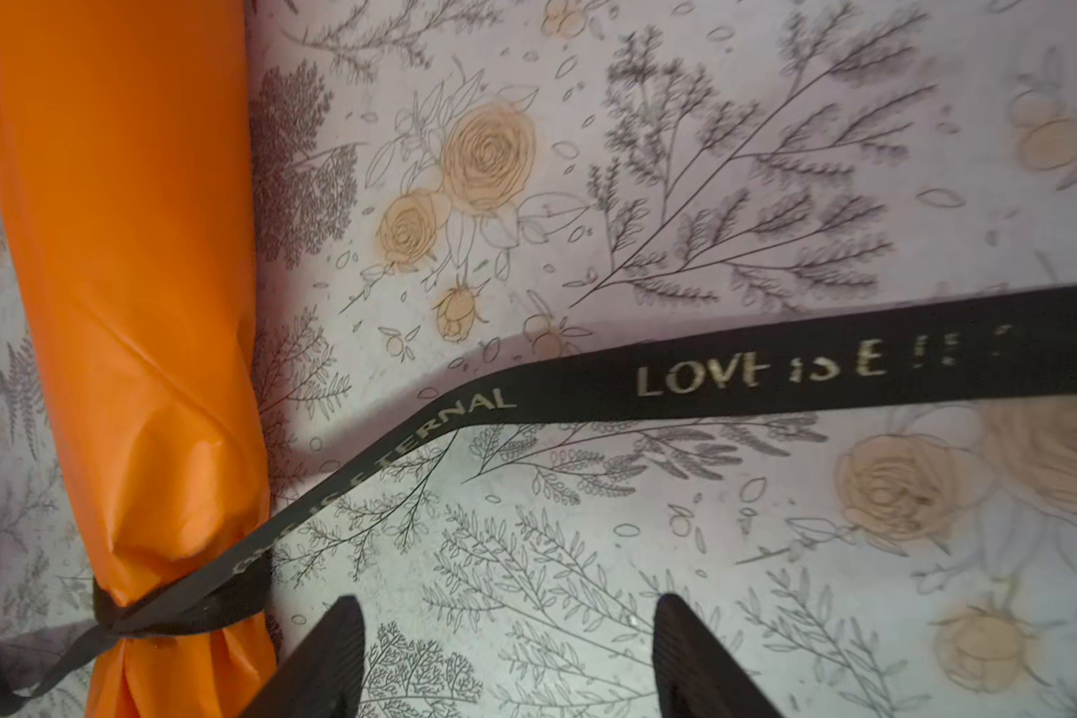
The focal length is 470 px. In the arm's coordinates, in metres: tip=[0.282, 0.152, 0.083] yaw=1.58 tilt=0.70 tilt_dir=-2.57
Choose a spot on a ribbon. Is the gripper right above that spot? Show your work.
Ribbon: at (754, 375)
Going straight down, the gripper lands at: (587, 538)
Error right in the picture: about 0.051 m
Error up in the picture: about 0.049 m
Picture right, in the arm's axes = (cos(yaw), sin(yaw)) = (cos(1.58), sin(1.58)) = (-0.009, 1.000)
Picture up, in the arm's axes = (-sin(yaw), cos(yaw)) = (-1.000, -0.009)
Move = error right * picture right + error up * picture up = 0.051 * (-0.009, 1.000) + 0.049 * (-1.000, -0.009) = (-0.049, 0.051) m
Goal = tip + move = (0.282, 0.152) + (-0.049, 0.051) = (0.233, 0.203) m
Length of the move = sqrt((-0.049)^2 + 0.051^2) = 0.071 m
Lined up (within 0.02 m)? 0.071 >= 0.02, so no
